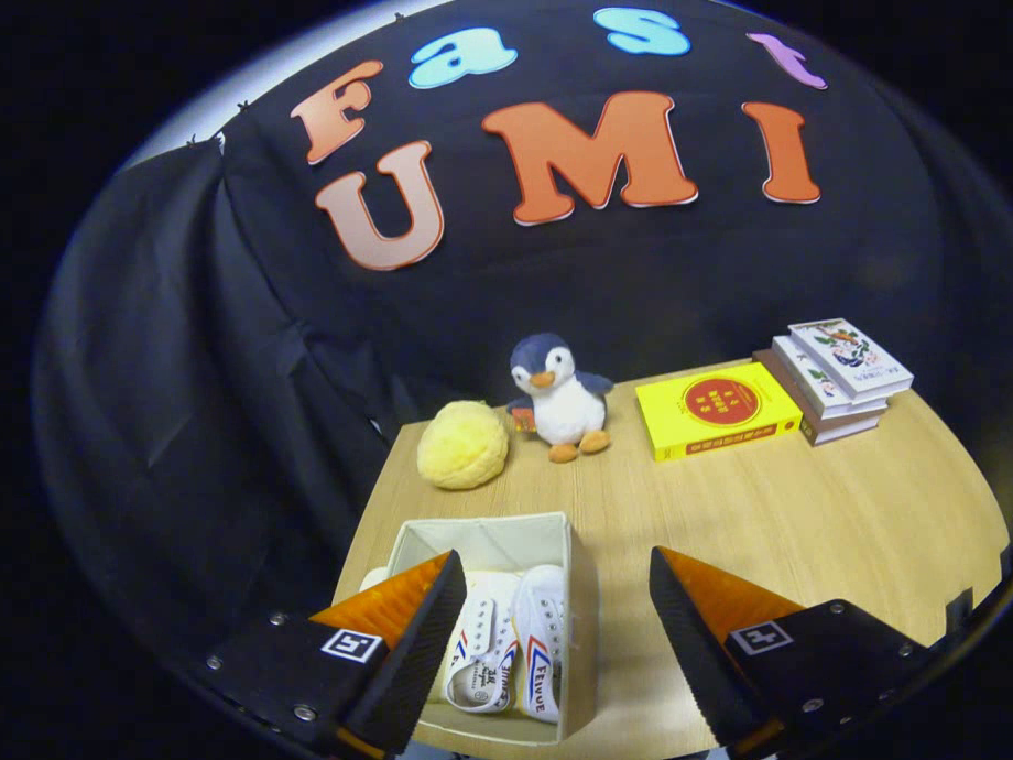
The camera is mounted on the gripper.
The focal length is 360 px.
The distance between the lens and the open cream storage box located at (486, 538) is 36.7 centimeters.
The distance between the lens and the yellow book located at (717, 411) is 54.8 centimeters.
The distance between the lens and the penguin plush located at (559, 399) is 56.6 centimeters.
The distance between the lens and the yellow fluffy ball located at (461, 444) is 54.9 centimeters.
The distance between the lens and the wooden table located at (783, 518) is 39.4 centimeters.
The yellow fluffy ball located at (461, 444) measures 15.2 centimeters across.
